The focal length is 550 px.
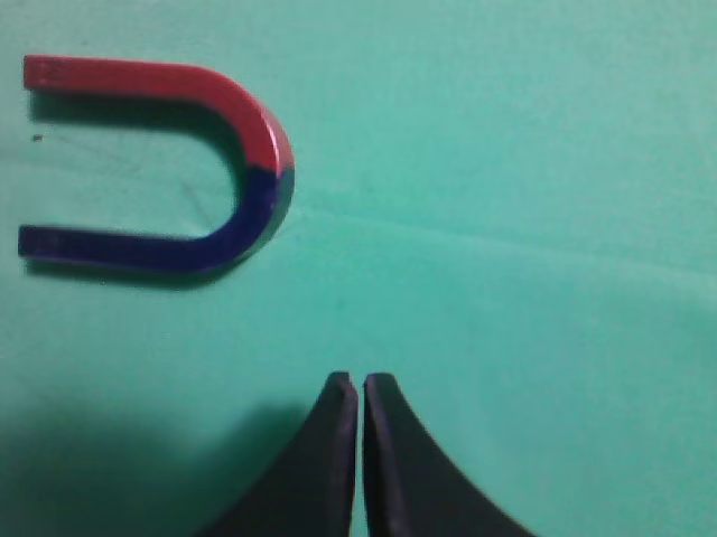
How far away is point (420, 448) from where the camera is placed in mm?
85

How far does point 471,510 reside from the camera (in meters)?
0.069

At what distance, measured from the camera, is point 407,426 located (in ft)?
0.302

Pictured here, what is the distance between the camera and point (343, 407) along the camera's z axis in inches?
3.83

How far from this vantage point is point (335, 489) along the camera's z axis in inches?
2.90

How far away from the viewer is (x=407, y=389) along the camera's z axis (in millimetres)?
188

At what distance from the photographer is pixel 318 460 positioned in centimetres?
8.0

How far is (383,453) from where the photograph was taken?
0.272ft

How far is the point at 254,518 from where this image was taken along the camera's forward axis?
0.065m

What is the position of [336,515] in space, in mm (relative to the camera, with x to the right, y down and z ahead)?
(-3, 33, 68)
